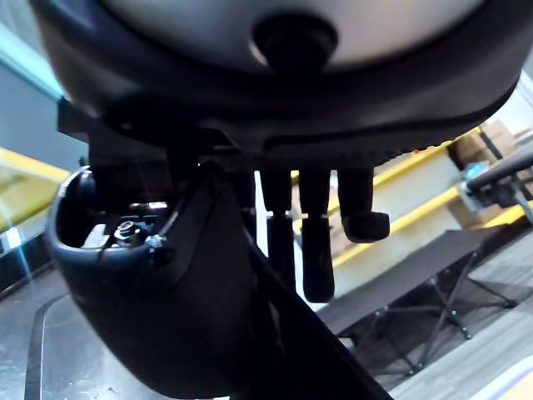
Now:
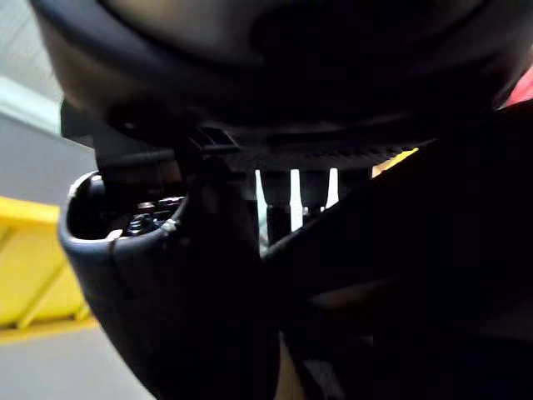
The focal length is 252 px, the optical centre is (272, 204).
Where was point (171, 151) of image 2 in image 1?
moved
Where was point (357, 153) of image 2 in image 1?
on the gripper
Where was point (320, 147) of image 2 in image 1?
on the gripper
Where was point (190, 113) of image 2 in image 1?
on the gripper
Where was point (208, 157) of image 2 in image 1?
on the gripper
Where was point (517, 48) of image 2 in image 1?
on the gripper
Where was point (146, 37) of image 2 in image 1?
on the gripper
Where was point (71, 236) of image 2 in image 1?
on the gripper
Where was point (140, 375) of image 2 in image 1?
on the gripper
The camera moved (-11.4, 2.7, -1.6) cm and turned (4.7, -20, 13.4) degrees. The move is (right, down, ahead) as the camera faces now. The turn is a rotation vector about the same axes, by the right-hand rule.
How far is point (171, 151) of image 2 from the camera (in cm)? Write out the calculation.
In image 1: it moved, so can't triangulate
Estimated depth ≈ 7.0 cm
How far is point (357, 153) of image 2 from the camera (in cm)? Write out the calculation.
In image 1: it moves with the camera, so can't triangulate
Estimated depth ≈ 7.8 cm
